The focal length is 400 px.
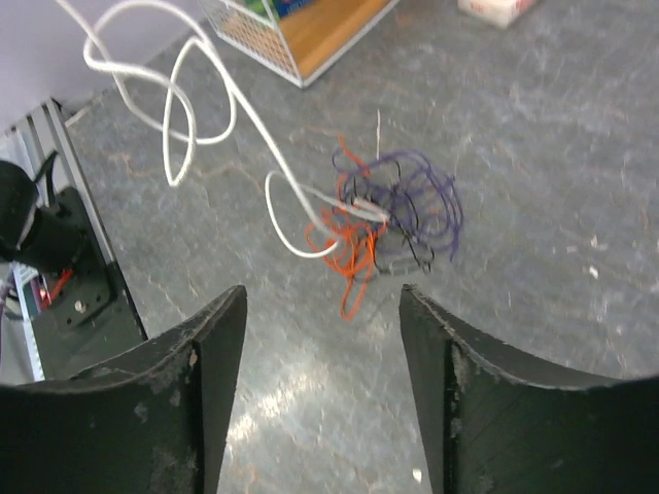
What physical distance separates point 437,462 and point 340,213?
303 millimetres

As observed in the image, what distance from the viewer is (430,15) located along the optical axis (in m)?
0.462

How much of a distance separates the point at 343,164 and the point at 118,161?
0.309m

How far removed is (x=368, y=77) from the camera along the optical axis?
45.3 cm

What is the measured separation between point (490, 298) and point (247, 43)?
0.433m

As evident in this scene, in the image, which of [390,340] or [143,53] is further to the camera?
[143,53]

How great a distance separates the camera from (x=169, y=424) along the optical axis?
0.077 meters

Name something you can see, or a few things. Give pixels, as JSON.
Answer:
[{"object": "white cable", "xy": [206, 98]}]

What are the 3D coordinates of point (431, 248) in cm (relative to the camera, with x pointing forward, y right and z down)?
(35.3, 9.1, 0.1)

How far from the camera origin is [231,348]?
0.419 feet

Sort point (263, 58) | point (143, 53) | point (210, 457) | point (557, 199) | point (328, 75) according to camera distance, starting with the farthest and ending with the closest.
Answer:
point (143, 53), point (263, 58), point (328, 75), point (557, 199), point (210, 457)

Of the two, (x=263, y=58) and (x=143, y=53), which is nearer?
(x=263, y=58)

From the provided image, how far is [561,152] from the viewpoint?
35.3 cm

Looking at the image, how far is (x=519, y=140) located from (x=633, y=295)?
16.2 centimetres

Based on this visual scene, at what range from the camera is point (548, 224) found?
0.332m

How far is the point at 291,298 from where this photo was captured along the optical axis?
0.374 meters

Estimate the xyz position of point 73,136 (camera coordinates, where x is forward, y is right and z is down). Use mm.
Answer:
(575, -367, -161)

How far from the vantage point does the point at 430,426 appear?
0.363 ft
